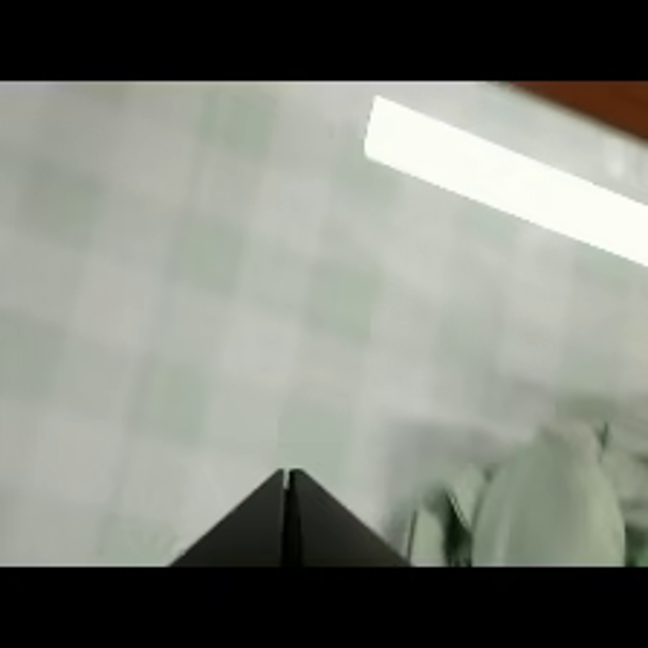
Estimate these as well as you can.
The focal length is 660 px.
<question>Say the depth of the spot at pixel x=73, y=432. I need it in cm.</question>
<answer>Looks like 33.4 centimetres.</answer>
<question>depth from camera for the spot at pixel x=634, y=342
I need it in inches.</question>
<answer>Estimated at 16.3 inches.</answer>
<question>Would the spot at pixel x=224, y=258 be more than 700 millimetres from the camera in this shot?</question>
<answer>Nope</answer>
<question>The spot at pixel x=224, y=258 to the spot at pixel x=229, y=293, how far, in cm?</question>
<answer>Approximately 2.0 centimetres.</answer>
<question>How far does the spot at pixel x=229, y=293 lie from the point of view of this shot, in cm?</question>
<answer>36.1 centimetres from the camera.</answer>
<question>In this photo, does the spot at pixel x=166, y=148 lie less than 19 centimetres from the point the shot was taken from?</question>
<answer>Nope</answer>
